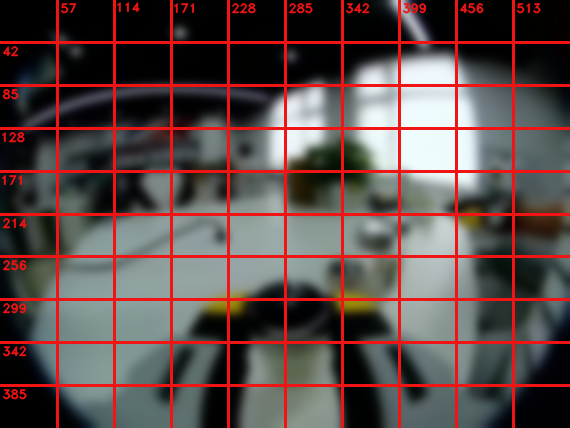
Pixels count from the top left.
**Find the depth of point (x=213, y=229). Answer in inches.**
about 22.4 inches

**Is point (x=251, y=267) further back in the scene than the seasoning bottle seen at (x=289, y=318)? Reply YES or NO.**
YES

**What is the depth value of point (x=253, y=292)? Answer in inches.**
about 11.0 inches

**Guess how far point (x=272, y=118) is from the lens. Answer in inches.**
about 160.7 inches

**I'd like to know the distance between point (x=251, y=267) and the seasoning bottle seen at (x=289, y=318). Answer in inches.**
about 11.5 inches

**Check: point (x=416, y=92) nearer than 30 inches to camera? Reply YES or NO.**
NO

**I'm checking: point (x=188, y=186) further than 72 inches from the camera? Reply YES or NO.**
NO

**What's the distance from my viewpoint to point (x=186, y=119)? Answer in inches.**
about 159.4 inches

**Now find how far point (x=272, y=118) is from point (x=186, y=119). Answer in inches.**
about 95.0 inches

